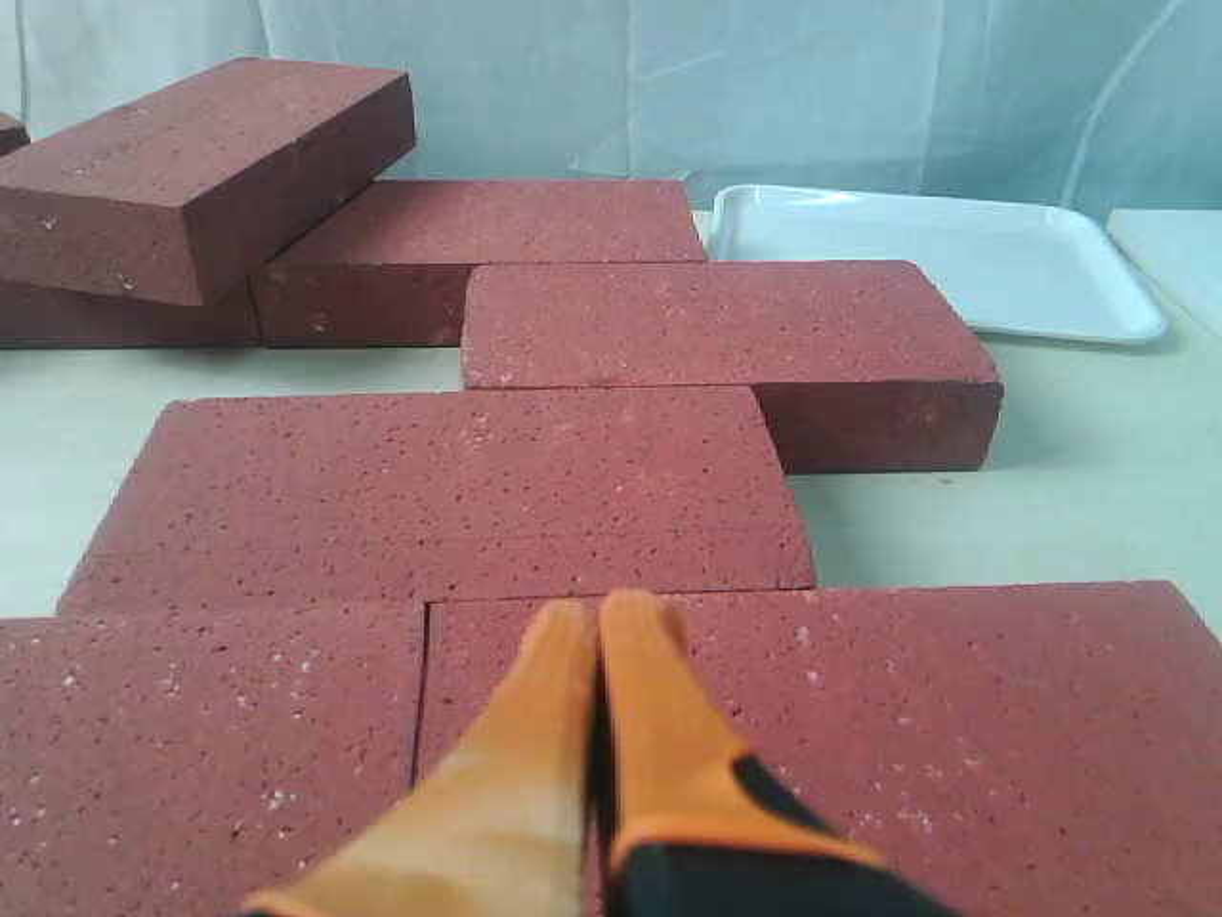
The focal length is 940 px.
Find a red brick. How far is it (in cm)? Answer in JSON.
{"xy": [379, 276], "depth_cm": 48.4}
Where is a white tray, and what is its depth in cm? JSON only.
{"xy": [1024, 268], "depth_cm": 61.9}
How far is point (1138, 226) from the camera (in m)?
0.658
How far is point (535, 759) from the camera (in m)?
0.079
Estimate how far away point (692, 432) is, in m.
0.367
